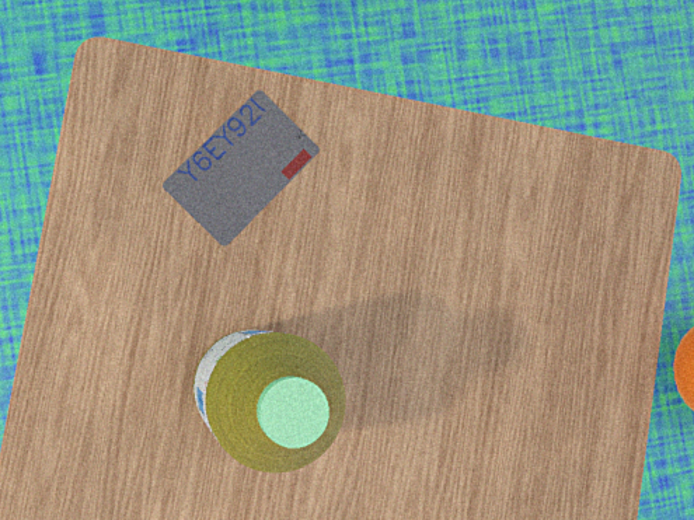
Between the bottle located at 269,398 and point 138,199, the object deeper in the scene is point 138,199.
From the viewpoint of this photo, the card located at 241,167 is 65.8cm away.
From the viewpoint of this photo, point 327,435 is 51.4cm away.
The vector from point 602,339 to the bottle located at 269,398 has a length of 30.6cm.
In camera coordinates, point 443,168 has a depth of 68.3cm.
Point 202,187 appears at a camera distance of 65.3cm.
